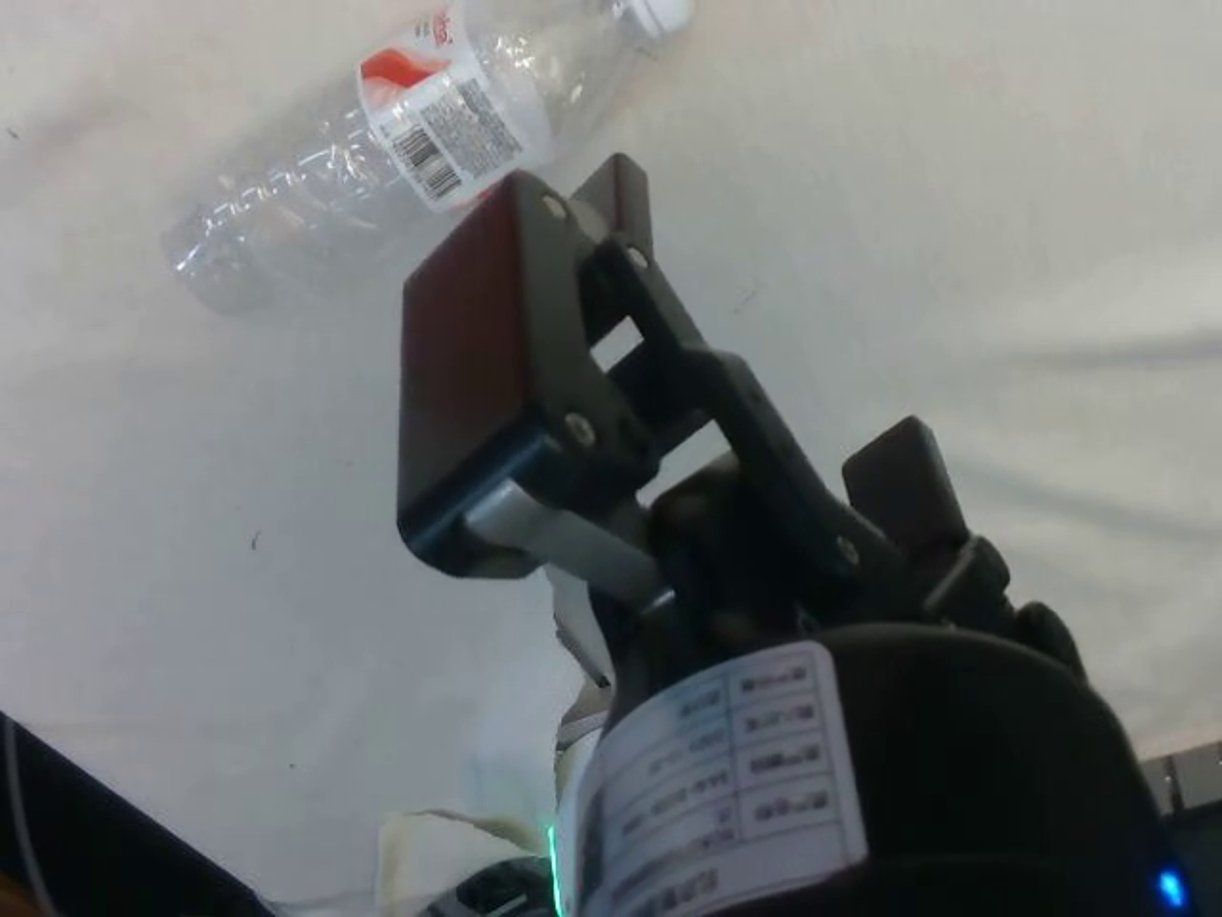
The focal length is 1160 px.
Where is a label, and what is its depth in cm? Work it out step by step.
Position in the image: (430, 104)
Edge pixels: (383, 143), (491, 87)
Size in pixels = √((491 − 383)² + (143 − 87)²) = 122 px
Real size ≈ 4.6 cm
Depth = focal length × real size ÷ size in pixels = 1160 × 4.6 ÷ 122 = 43.7 cm
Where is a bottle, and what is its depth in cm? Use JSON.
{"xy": [482, 94], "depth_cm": 42.2}
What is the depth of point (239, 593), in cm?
67.4
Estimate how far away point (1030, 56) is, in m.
0.48
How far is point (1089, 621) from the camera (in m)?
0.73
